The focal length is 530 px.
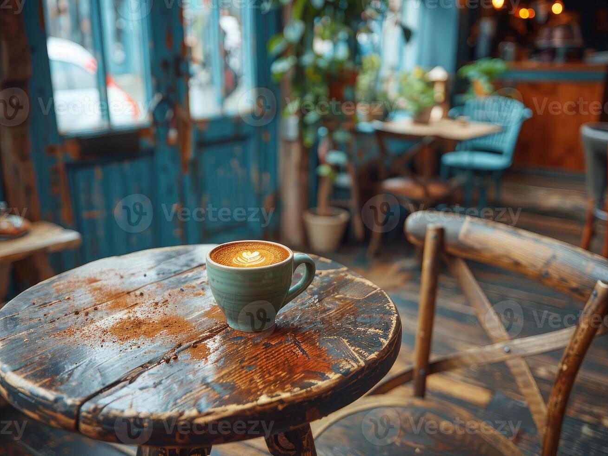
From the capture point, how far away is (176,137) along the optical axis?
2.79 m

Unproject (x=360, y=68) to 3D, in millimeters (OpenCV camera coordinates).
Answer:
(357, -1006, 3341)

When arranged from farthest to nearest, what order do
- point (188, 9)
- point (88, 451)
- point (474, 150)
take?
point (474, 150) → point (188, 9) → point (88, 451)

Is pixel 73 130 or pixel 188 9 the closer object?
pixel 73 130

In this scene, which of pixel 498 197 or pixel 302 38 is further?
pixel 498 197

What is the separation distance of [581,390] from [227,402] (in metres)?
1.88

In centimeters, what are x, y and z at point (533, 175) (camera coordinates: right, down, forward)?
(251, -57, 585)

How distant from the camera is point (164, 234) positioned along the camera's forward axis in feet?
9.29

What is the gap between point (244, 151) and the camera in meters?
3.33

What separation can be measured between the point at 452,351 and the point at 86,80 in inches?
79.5

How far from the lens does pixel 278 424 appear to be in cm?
68

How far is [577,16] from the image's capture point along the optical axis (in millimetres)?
7179

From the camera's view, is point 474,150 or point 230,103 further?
point 474,150

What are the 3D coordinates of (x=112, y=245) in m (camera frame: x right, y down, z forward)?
(-0.94, 0.09, 2.57)

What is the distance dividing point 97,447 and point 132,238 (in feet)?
3.89

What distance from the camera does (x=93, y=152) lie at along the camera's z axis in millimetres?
2400

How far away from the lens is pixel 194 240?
303cm

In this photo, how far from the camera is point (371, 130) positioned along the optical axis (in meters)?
3.43

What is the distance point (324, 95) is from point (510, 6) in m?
4.65

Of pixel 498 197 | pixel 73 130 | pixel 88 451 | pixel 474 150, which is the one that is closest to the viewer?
pixel 88 451

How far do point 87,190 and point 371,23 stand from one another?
9.88ft

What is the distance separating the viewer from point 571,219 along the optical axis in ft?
14.4

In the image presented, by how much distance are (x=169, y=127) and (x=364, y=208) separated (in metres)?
1.57
